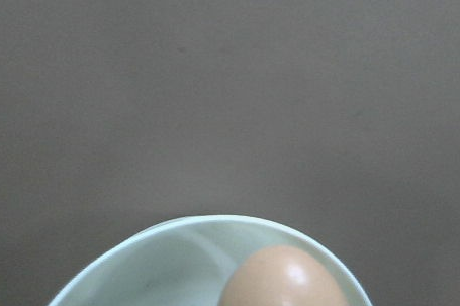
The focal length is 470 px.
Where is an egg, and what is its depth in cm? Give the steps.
Pixel: (280, 285)
Endpoints: (225, 284), (338, 284)
Apparent span = 338 - 225 = 113 px
Physical span ~ 3.9 cm
Depth = focal length * physical span / apparent span = 470 * 3.9 / 113 = 16.2 cm
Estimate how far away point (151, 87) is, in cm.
18.6
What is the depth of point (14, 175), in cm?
17.4
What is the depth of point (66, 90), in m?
0.179
